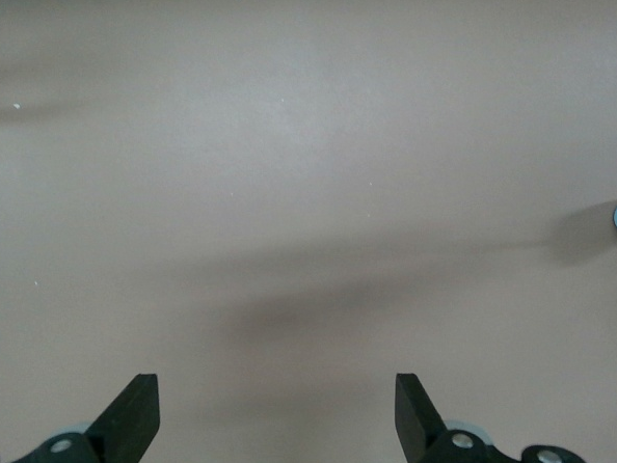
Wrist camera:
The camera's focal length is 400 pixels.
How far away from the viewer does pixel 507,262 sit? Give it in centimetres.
About 59.6 cm.
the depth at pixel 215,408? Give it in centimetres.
About 61.8 cm.
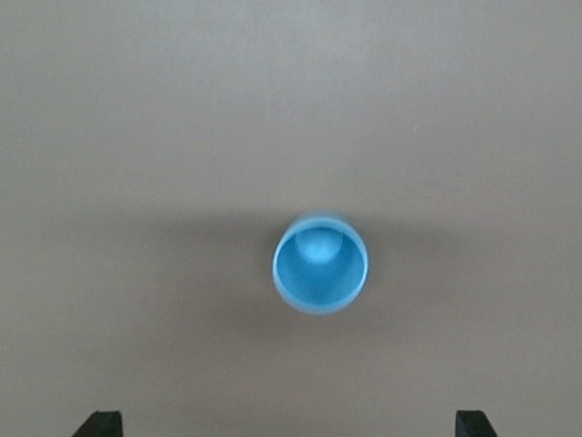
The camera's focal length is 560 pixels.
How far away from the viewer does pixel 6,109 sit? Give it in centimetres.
About 54.3 cm.
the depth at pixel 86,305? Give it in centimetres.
About 58.6 cm.
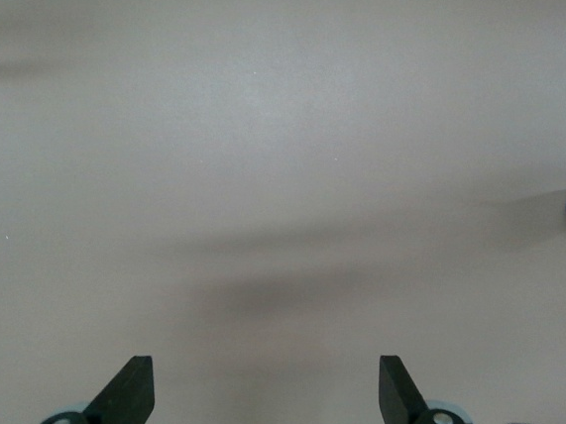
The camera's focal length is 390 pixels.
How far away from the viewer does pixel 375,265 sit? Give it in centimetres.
About 59.0 cm.
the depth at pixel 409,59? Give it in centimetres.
About 53.6 cm.
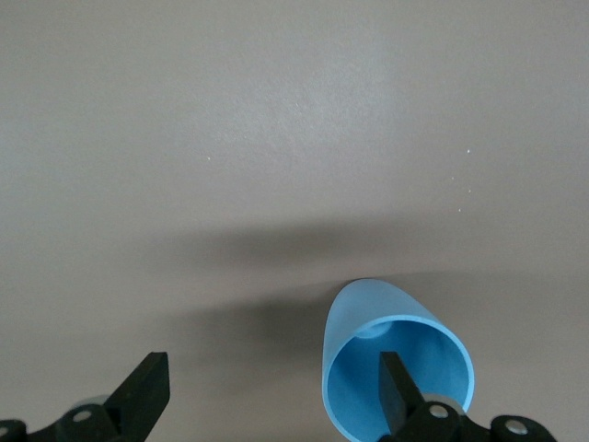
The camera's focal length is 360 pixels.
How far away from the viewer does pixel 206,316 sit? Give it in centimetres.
About 27.7 cm.
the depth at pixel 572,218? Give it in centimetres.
About 26.1 cm.
